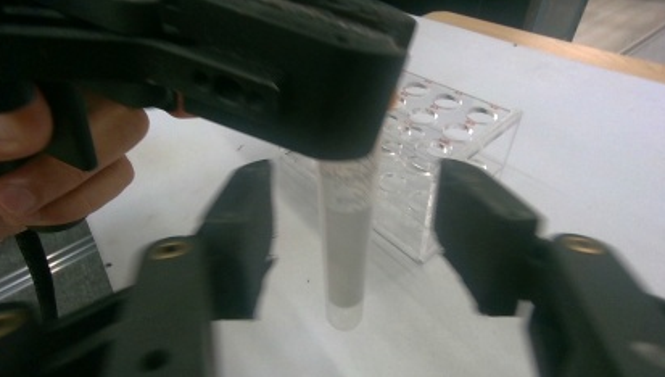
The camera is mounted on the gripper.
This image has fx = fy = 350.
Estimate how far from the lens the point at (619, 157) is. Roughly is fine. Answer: 28 centimetres
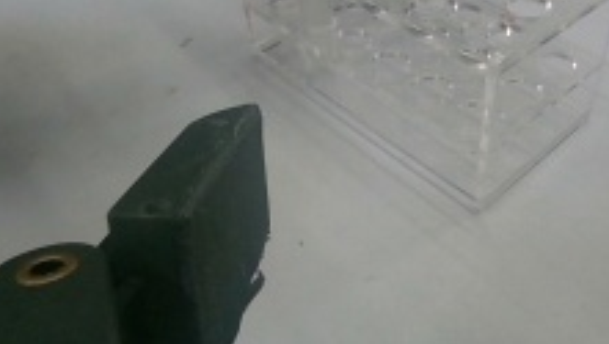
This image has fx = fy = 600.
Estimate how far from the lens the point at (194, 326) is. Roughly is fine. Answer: 8 centimetres
